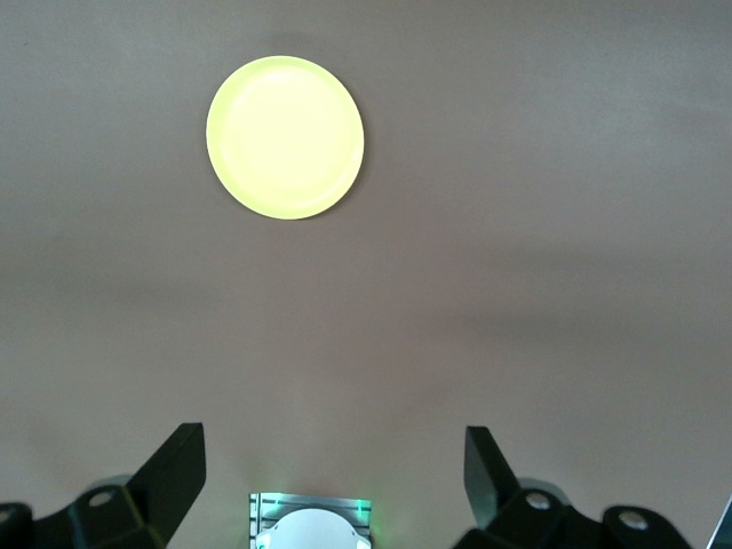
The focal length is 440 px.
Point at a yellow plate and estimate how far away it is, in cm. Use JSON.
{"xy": [285, 137], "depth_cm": 53.6}
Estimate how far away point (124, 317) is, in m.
0.610
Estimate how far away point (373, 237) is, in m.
0.577
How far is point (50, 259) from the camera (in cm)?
58.3
